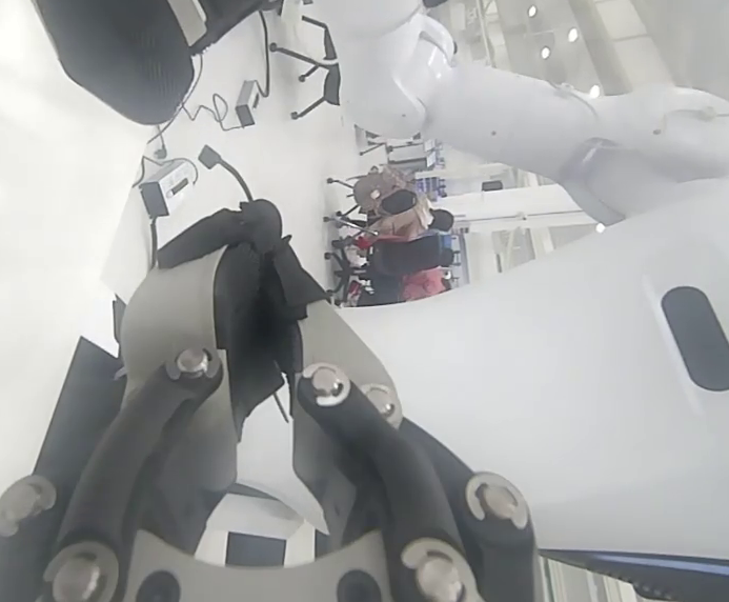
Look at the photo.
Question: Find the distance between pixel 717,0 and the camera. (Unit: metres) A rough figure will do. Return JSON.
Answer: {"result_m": 4.75}

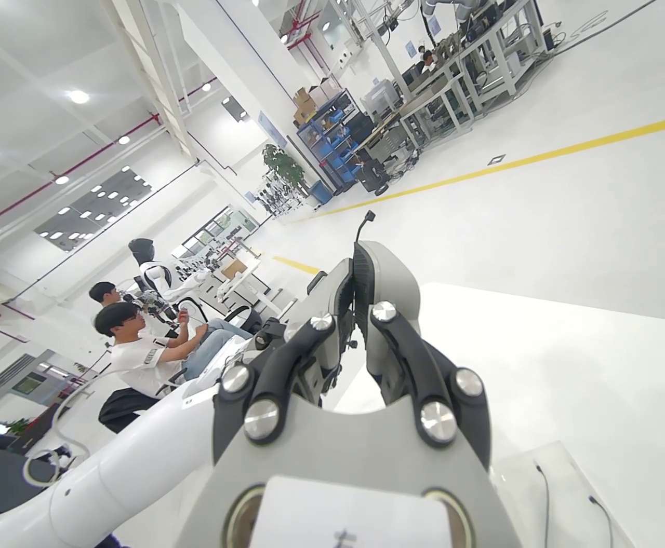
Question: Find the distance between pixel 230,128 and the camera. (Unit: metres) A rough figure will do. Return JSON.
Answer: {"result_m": 6.14}

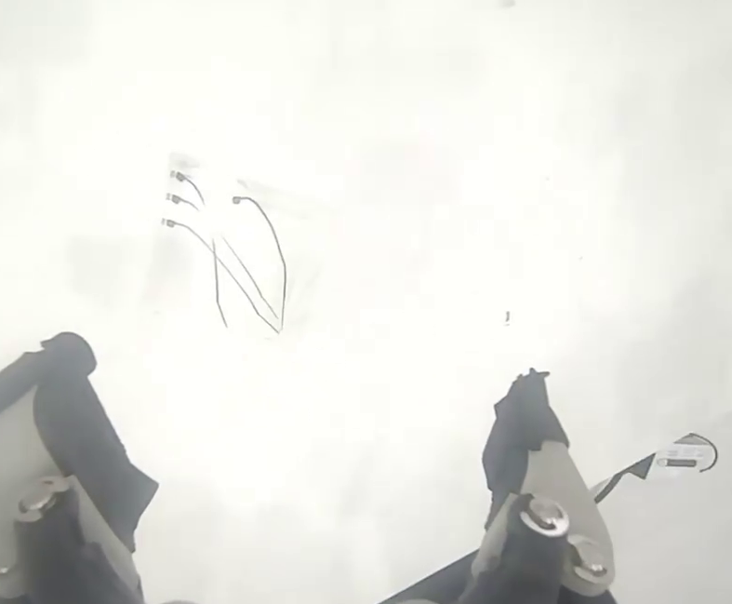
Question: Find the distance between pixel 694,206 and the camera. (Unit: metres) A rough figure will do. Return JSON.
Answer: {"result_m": 0.41}

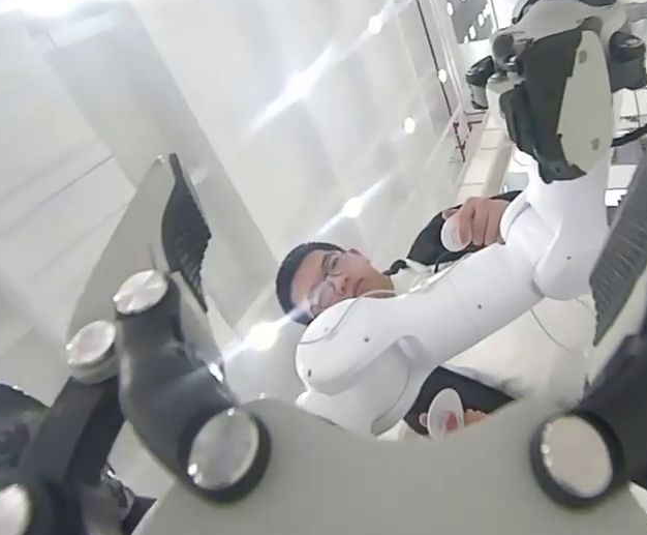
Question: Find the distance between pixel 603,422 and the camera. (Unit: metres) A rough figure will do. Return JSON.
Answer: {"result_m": 0.06}

